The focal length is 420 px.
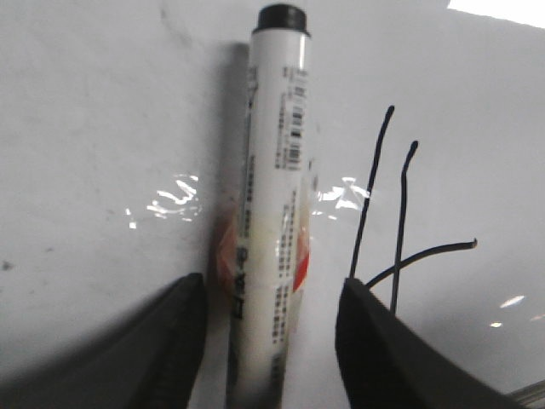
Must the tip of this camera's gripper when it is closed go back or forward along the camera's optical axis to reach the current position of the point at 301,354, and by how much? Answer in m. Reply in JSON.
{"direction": "forward", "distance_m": 0.031}

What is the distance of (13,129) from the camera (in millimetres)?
101

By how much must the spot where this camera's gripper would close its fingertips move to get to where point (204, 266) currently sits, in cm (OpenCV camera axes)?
(-2.0, -0.9, 1.0)

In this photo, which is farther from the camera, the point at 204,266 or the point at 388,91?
the point at 388,91

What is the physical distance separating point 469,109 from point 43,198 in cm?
15.0

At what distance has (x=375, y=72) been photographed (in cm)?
14.3

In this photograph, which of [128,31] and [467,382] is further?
[128,31]

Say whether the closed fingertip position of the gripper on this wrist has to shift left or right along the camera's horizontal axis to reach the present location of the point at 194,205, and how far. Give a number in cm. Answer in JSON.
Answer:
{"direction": "left", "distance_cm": 2.2}

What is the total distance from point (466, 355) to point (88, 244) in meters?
0.164

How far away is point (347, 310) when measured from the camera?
0.112m

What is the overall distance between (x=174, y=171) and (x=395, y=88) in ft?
0.270

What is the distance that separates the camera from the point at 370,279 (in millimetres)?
156

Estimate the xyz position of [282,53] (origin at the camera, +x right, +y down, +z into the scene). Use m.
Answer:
(0.002, -0.033, 0.103)

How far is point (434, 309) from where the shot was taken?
0.173 meters

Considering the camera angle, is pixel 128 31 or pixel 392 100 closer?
pixel 128 31

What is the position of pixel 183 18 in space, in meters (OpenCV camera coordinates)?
(-0.024, -0.045, 0.113)

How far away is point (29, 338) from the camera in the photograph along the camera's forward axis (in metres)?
0.109

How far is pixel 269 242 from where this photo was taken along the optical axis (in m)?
0.105

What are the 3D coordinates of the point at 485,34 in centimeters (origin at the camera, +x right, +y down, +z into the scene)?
(8.2, -5.9, 16.3)

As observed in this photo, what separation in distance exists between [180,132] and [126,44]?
0.026 metres

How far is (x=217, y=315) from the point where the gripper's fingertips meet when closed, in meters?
0.023

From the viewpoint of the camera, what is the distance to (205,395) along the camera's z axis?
0.133 metres

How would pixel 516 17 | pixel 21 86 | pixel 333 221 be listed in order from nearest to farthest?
pixel 21 86, pixel 333 221, pixel 516 17

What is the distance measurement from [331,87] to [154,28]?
0.187 feet

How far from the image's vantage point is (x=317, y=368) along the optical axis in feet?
0.495

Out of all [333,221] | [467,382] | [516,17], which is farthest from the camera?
[516,17]

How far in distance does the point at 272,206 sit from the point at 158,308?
3.5cm
